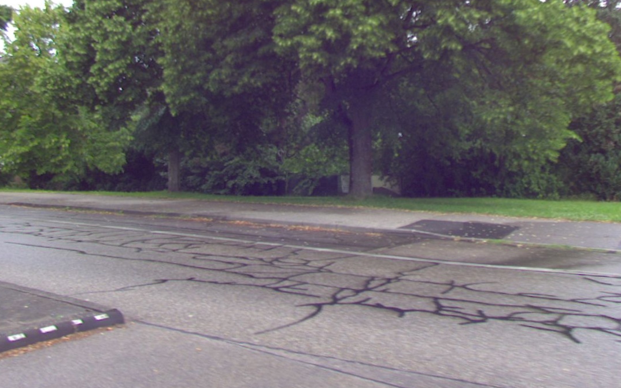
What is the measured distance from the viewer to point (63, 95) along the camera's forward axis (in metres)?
21.6

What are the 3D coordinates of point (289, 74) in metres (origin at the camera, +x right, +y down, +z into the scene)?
(-0.79, -4.44, 21.85)

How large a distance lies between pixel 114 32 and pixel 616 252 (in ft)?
53.7

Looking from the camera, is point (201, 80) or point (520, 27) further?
point (201, 80)

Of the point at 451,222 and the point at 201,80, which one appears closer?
the point at 451,222

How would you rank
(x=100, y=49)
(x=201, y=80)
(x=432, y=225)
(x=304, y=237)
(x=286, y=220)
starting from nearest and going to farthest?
(x=304, y=237)
(x=432, y=225)
(x=286, y=220)
(x=201, y=80)
(x=100, y=49)

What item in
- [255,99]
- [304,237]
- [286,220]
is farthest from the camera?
[255,99]

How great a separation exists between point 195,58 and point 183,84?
96cm

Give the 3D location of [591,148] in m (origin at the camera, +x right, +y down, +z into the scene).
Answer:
(11.78, -1.86, 23.68)

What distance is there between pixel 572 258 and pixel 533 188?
1643cm

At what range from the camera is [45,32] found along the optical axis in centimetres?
3302

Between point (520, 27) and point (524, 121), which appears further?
point (524, 121)

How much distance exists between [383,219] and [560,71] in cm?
580

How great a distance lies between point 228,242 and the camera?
1126 cm

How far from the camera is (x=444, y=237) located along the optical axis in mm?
12283

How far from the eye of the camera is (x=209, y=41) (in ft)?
57.3

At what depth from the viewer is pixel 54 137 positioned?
3235cm

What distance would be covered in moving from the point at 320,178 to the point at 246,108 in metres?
12.2

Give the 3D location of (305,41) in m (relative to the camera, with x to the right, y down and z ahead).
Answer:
(-0.12, -3.25, 12.47)

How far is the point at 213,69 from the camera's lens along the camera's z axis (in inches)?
674

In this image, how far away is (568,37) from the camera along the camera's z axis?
12106 millimetres

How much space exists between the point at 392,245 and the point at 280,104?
13153mm

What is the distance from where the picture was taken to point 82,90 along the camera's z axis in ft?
71.5
